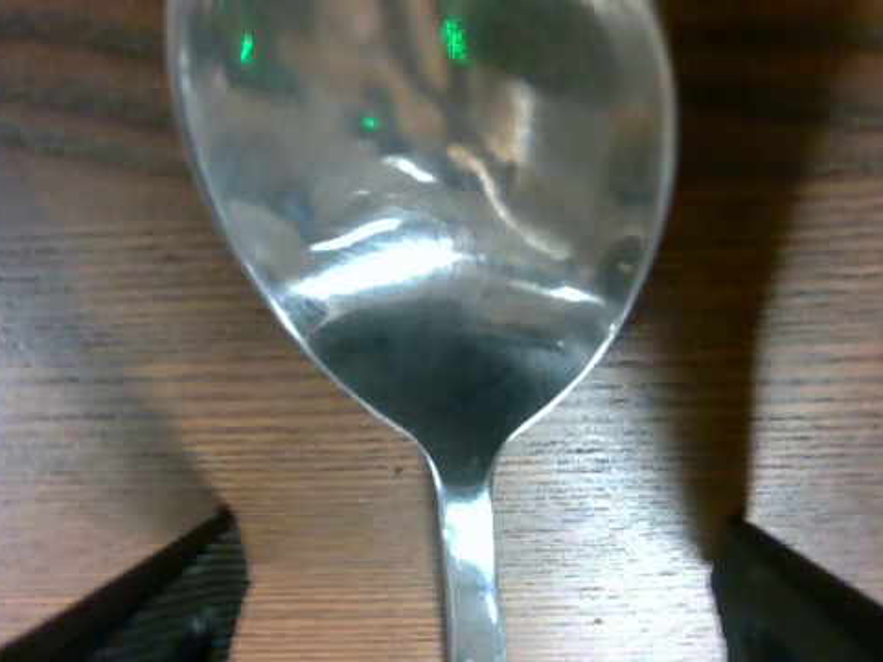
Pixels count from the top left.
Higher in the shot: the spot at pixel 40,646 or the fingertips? the fingertips
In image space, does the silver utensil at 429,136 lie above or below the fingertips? above
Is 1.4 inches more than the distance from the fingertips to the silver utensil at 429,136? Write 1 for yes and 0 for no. 0
